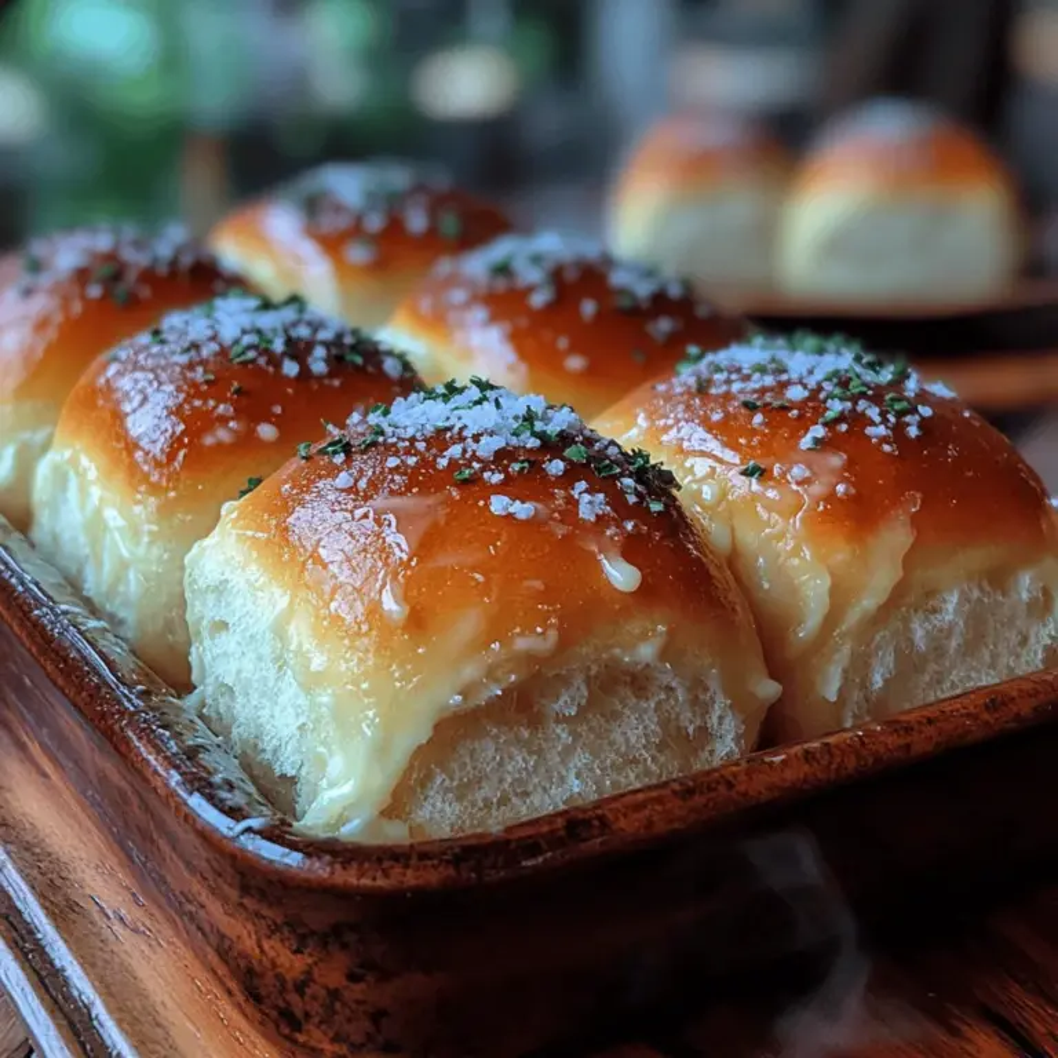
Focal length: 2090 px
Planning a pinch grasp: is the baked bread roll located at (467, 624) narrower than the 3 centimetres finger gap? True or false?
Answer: false
